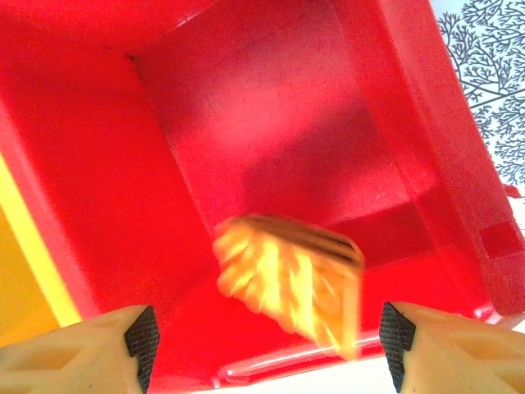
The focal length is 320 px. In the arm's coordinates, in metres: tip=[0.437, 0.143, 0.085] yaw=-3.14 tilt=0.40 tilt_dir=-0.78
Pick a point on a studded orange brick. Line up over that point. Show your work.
Studded orange brick: pixel (283, 279)
Where the gripper would land: (284, 289)
Offset right in the picture ≈ 0.000 m
Offset up in the picture ≈ 0.004 m
Picture right, in the arm's axes = (cos(yaw), sin(yaw)) = (cos(-3.14), sin(-3.14)) = (-1.000, -0.002)
Picture up, in the arm's axes = (-sin(yaw), cos(yaw)) = (0.002, -1.000)
Move = offset right × picture right + offset up × picture up = 0.000 × (-1.000, -0.002) + 0.004 × (0.002, -1.000) = (0.000, -0.004) m
Target = tip + move = (0.437, 0.143) + (0.000, -0.004) = (0.437, 0.139) m
Length of the move = √(0.000² + (-0.004)²) = 0.004 m
Lined up already (within 0.02 m)? 0.004 < 0.02, so yes
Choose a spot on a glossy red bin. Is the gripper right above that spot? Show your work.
Glossy red bin: pixel (271, 107)
Where the gripper would land: (284, 289)
Offset right in the picture ≈ -0.016 m
Offset up in the picture ≈ 0.068 m
Picture right, in the arm's axes = (cos(yaw), sin(yaw)) = (cos(-3.14), sin(-3.14)) = (-1.000, -0.002)
Picture up, in the arm's axes = (-sin(yaw), cos(yaw)) = (0.002, -1.000)
Move = offset right × picture right + offset up × picture up = -0.016 × (-1.000, -0.002) + 0.068 × (0.002, -1.000) = (0.016, -0.068) m
Target = tip + move = (0.437, 0.143) + (0.016, -0.068) = (0.453, 0.075) m
Length of the move = √(0.016² + (-0.068)²) = 0.070 m
Lined up (within 0.02 m)? 0.070 ≥ 0.02, so no
